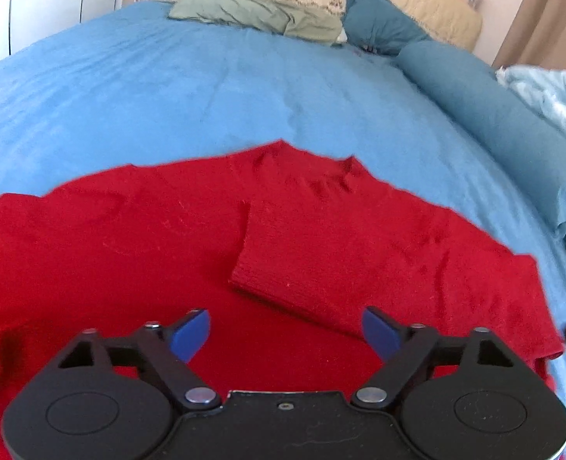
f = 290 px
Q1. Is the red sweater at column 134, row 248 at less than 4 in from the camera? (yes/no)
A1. No

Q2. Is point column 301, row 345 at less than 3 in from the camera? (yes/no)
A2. No

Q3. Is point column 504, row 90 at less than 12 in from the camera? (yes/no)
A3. No

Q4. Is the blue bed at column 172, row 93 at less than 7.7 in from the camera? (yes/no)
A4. No

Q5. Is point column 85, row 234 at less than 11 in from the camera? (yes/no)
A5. Yes

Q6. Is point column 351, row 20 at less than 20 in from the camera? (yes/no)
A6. No

